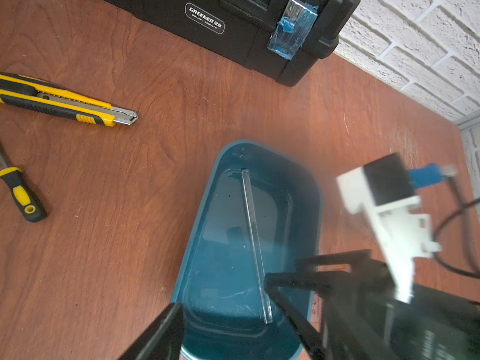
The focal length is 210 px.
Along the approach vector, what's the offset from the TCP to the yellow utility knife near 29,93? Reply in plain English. The yellow utility knife near 29,93: 197 millimeters.
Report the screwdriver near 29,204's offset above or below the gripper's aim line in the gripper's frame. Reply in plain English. The up/down offset of the screwdriver near 29,204 from the tool axis, in the end effector's frame, is 26 millimeters down.
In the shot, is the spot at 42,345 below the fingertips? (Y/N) Y.
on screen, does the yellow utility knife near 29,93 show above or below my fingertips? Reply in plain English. The yellow utility knife near 29,93 appears above the fingertips in the frame.
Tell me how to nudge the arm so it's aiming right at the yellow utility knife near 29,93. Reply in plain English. 265 millimeters to the left and 72 millimeters up, then it's aligned.
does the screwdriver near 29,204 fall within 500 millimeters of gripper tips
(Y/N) Y
